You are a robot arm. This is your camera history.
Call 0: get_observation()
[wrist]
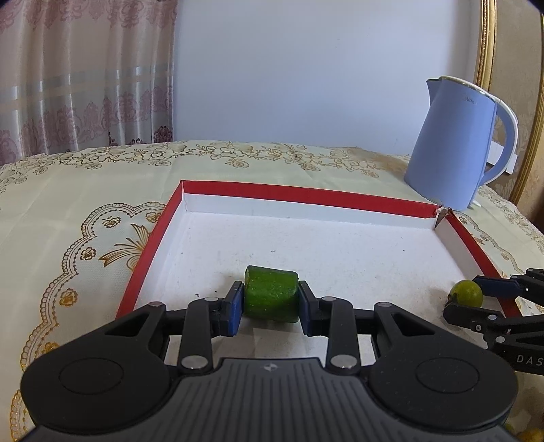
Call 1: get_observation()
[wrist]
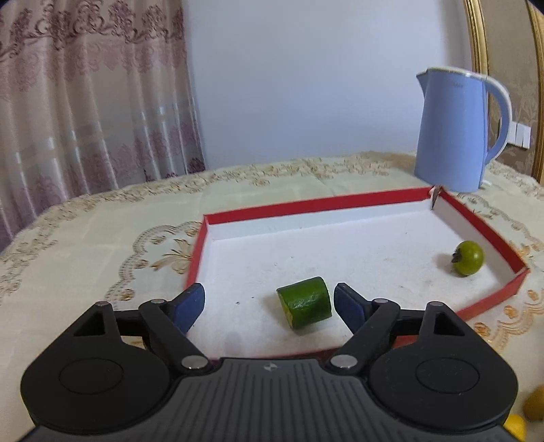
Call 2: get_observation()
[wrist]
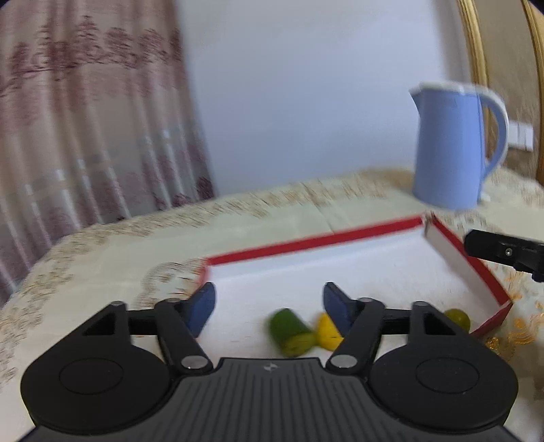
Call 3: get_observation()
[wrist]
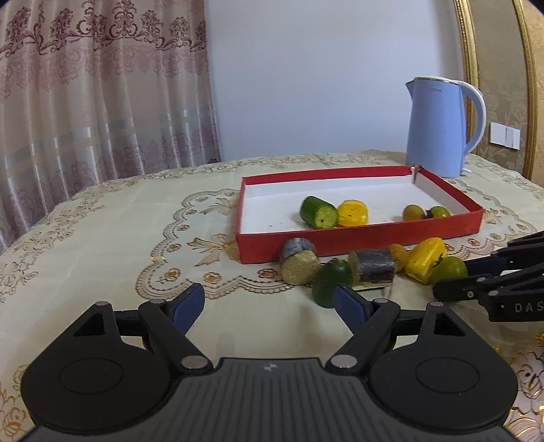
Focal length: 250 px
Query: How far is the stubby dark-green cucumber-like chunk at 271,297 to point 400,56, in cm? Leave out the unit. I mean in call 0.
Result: 102.0
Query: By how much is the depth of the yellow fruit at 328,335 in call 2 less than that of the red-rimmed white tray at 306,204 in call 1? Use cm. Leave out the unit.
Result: 9.1
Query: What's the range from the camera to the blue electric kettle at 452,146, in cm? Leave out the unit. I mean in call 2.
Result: 34.8
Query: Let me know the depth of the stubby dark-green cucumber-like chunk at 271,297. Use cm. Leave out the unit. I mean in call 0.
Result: 13.6
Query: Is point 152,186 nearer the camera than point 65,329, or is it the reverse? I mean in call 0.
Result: point 65,329
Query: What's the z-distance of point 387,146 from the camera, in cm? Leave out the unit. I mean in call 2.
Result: 96.9
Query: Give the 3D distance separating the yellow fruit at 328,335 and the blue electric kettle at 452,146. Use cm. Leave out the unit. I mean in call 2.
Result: 38.7
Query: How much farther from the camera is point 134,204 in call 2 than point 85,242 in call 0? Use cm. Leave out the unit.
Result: 67.9
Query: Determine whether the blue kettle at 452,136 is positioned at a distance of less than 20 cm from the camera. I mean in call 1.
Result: No
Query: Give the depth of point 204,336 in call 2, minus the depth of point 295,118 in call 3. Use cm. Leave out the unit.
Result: -92.3
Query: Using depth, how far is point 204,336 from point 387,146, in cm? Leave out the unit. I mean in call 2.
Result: 102.8
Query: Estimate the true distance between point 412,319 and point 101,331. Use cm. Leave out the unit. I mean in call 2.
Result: 11.5
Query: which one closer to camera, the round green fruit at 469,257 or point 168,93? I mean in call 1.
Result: round green fruit at 469,257
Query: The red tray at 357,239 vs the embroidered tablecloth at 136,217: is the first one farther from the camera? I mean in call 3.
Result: No
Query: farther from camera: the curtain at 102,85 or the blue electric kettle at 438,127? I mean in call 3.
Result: curtain
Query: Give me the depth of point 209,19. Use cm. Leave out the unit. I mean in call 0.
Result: 79.8
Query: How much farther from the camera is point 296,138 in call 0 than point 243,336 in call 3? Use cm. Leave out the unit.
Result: 86.8
